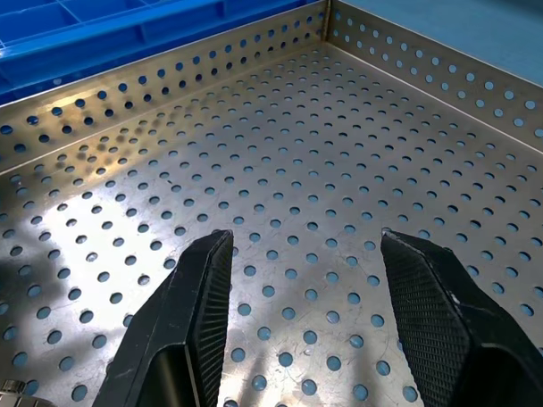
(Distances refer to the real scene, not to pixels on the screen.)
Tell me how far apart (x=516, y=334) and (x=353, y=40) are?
316 millimetres

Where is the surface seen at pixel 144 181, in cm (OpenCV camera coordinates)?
(-8.2, -1.4, 22.4)

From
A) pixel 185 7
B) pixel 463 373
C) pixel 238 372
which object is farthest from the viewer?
pixel 185 7

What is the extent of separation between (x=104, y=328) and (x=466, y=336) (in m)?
0.158

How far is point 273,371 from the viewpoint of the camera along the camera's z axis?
0.153 meters

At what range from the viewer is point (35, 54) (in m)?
0.209

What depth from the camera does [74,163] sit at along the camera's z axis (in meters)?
0.233

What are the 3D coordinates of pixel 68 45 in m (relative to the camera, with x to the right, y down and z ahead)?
(-0.128, -0.099, 0.217)

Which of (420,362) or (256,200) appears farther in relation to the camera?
(256,200)

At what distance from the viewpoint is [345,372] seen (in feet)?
0.504

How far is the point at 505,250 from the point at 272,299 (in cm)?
13.4

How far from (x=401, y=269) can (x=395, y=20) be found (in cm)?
37.4

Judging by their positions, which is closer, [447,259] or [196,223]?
[447,259]

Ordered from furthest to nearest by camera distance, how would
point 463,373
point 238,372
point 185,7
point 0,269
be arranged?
point 185,7 → point 0,269 → point 238,372 → point 463,373

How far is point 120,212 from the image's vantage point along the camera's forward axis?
0.208 meters

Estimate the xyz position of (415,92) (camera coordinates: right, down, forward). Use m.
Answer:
(0.121, -0.093, 0.294)

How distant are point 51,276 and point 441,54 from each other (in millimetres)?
313

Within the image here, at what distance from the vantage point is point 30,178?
22.4cm

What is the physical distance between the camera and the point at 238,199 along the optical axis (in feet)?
0.702

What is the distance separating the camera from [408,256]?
0.086 m

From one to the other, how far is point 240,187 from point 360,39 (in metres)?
0.197

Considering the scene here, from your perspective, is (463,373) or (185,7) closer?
(463,373)

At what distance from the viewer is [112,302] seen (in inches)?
6.86
